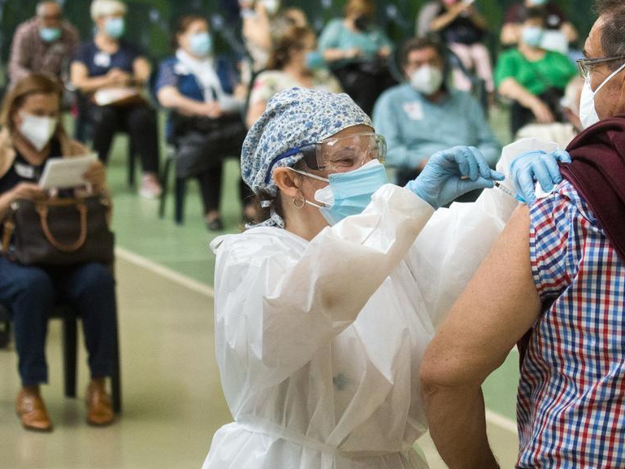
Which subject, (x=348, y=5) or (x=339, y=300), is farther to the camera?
(x=348, y=5)

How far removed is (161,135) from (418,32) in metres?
3.39

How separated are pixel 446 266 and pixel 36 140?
10.5ft

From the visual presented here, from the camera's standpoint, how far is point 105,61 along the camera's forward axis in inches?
391

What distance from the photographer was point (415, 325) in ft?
6.68

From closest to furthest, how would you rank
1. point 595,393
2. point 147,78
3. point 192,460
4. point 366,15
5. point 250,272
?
point 595,393 < point 250,272 < point 192,460 < point 147,78 < point 366,15

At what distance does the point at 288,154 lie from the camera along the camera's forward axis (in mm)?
2135

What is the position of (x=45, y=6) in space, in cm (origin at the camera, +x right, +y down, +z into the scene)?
(-229, -196, 1136)

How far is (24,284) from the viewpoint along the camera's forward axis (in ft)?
15.3

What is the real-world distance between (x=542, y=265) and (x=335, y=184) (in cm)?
60

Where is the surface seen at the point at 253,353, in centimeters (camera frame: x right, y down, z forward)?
(-9, 17, 190)

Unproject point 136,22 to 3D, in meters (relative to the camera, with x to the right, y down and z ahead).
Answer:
(-1.86, -2.24, 13.91)

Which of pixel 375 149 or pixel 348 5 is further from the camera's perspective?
pixel 348 5

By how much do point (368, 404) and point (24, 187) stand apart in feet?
9.99

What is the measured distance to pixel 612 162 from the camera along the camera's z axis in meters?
1.56

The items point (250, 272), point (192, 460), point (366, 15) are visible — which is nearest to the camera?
point (250, 272)

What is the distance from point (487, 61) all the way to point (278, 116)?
11.2 metres

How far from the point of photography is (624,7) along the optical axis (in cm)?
175

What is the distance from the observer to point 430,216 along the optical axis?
6.14ft

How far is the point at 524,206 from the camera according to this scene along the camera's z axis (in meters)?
1.64

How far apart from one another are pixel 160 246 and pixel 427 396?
6306 mm

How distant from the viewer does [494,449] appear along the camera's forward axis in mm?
4231

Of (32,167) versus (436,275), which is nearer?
(436,275)
